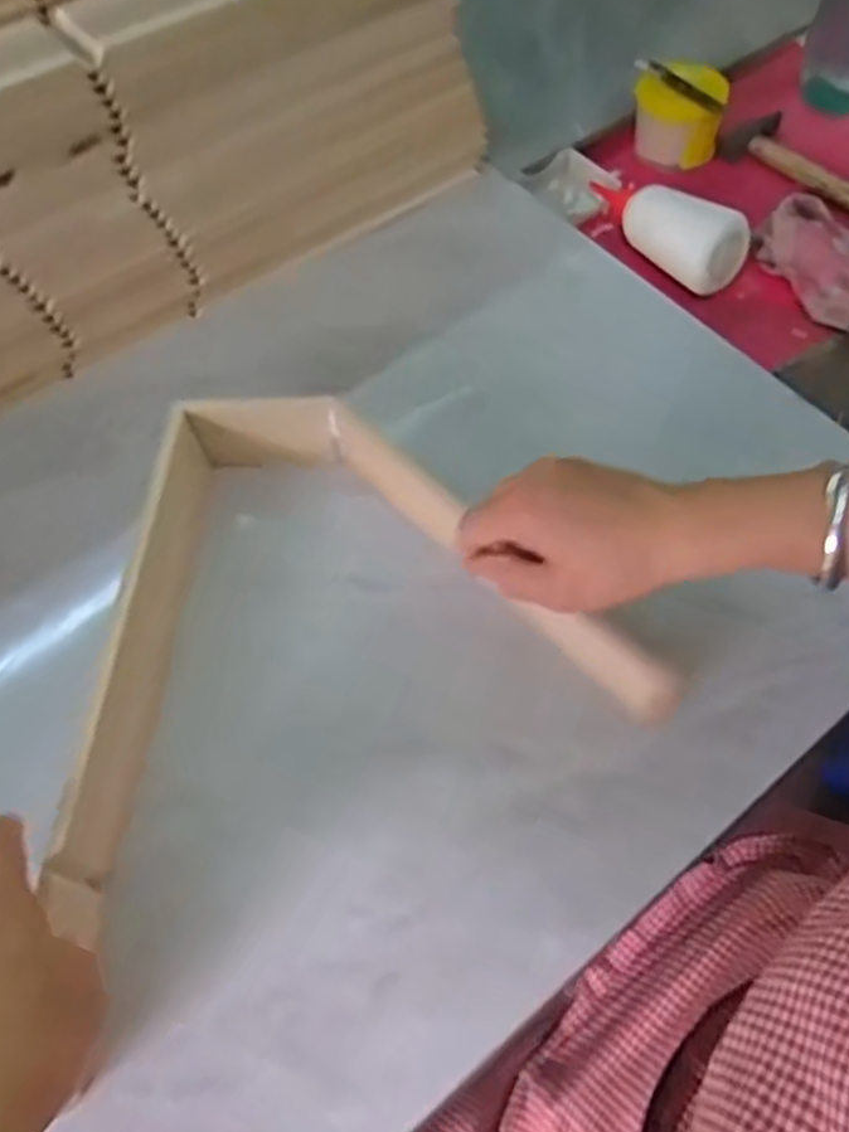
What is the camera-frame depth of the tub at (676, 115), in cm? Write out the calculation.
Edge pixels: (681, 61), (681, 170)
Actual span across the view ≈ 10.0 cm
Span in pixels = 170 − 61 = 109 px
Focal length ≈ 830 px
Depth = focal length × actual span ÷ span in pixels = 830 × 10.0 ÷ 109 = 76.1 cm
